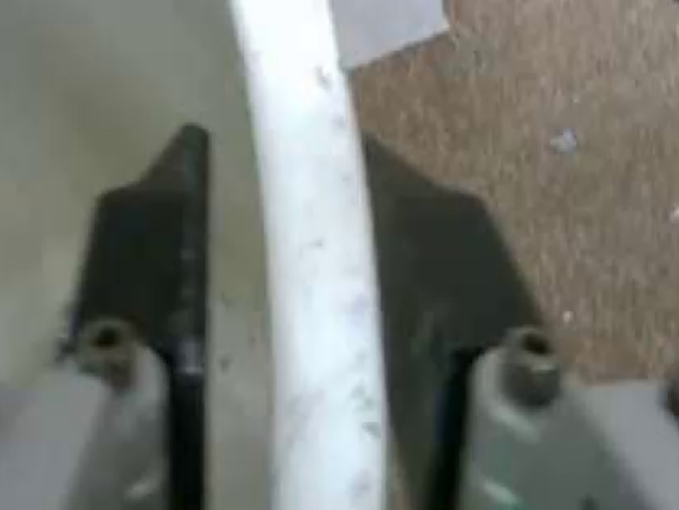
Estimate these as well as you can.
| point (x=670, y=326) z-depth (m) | 0.320 |
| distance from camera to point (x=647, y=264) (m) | 0.325 |
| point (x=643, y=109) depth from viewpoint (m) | 0.336 |
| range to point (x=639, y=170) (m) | 0.332 |
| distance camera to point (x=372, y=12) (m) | 0.369 |
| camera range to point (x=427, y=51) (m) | 0.361 |
